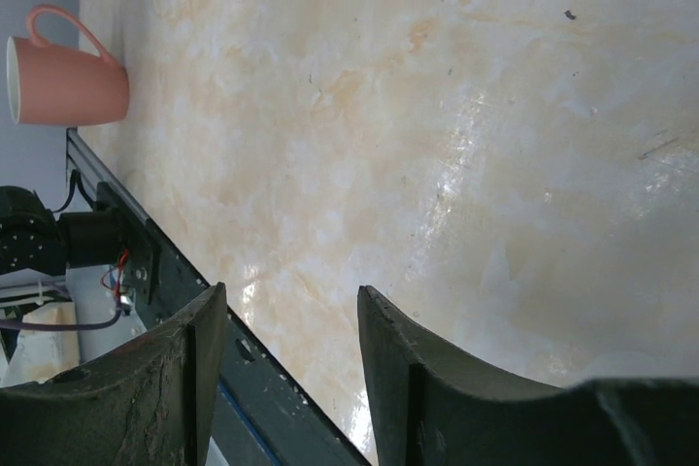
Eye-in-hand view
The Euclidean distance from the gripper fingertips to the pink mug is 38 centimetres.
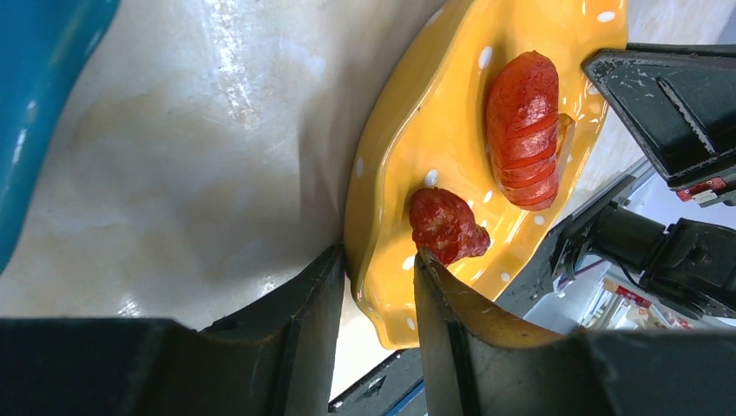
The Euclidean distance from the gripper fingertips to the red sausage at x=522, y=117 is 8 centimetres.
